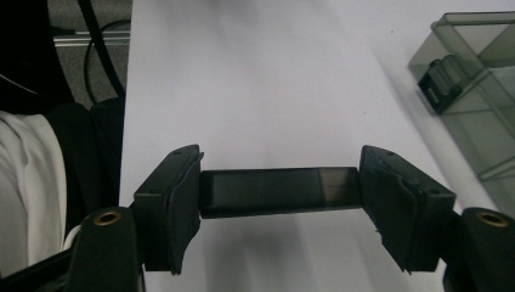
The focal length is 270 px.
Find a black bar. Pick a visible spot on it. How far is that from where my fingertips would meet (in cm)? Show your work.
Where the fingertips would meet: pixel (277, 161), depth ≈ 11.2 cm
Black bar: pixel (276, 192), depth ≈ 8.5 cm
Forward = object depth - fingertip depth = 8.5 - 11.2 = -2.7 cm
Right of the fingertips ≈ -0.3 cm
Down from the fingertips ≈ 0.9 cm
Distance = √(forward² + right² + down²) = √((-2.7)² + (-0.3)² + 0.9²) = 2.9 cm
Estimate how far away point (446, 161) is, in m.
0.163
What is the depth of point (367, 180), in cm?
8.3
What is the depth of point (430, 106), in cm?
18.4
